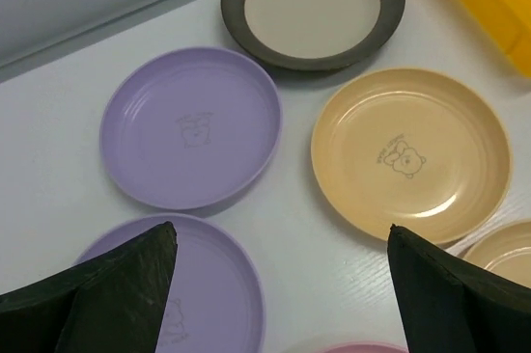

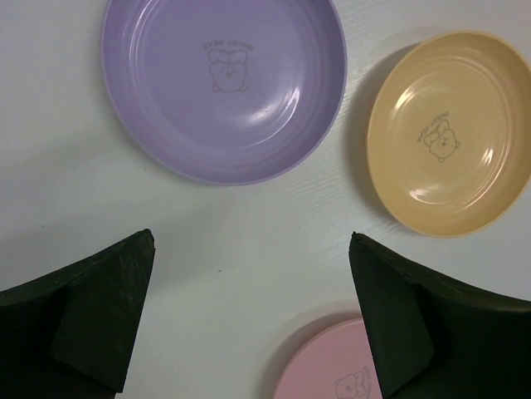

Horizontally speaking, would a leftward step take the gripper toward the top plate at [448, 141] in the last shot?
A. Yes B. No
B.

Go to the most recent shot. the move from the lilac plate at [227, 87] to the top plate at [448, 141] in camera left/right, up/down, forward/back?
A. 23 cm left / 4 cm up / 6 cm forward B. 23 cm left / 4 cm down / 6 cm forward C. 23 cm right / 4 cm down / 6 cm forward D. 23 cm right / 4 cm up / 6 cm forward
C.

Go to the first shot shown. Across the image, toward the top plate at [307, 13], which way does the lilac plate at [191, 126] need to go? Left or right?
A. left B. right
B.

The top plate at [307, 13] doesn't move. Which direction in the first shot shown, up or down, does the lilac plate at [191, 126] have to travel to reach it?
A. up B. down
A.

